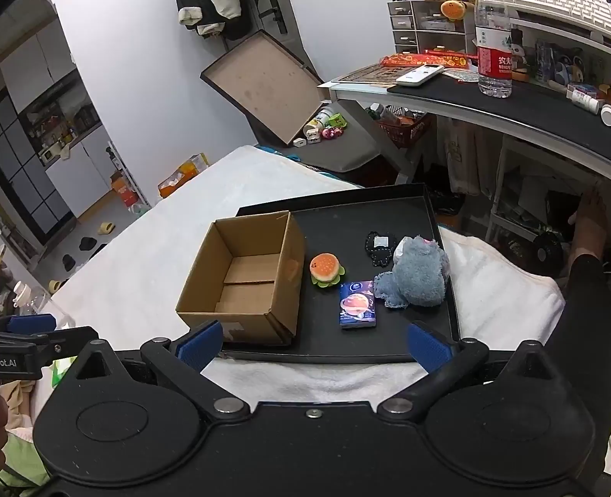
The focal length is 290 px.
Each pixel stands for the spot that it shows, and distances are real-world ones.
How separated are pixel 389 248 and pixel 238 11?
1420 mm

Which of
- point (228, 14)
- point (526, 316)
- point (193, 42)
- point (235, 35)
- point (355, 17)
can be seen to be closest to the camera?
point (526, 316)

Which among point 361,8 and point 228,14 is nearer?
point 361,8

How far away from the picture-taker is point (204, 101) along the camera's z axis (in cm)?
164.7

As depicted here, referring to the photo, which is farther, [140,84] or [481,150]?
[140,84]

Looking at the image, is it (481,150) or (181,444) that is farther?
(481,150)

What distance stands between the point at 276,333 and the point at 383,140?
0.602m

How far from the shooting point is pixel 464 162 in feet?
2.284

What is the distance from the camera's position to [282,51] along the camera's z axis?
3.205ft

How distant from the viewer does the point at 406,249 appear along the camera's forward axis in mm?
402

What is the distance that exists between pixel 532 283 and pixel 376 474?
485mm

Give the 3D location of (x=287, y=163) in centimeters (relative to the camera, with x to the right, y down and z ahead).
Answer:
(-5.2, -24.8, 81.3)

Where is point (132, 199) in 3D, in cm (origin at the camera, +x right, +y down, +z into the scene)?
(-148.1, -42.0, 211.5)

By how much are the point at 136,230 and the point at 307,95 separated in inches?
31.85

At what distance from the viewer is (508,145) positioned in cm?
54.6

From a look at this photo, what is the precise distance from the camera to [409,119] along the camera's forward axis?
0.788m

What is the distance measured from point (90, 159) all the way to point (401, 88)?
295.9cm

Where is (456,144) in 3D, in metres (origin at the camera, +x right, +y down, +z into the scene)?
(0.423, -0.295, 0.692)

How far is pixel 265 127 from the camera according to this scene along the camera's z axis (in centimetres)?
94.3

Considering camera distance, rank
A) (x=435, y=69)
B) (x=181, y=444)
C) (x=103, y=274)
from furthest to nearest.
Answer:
1. (x=103, y=274)
2. (x=435, y=69)
3. (x=181, y=444)

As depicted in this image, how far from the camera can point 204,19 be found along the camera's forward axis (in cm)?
107.4

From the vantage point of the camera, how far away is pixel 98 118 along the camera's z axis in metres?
2.163

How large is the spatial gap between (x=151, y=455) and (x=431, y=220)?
54.5cm
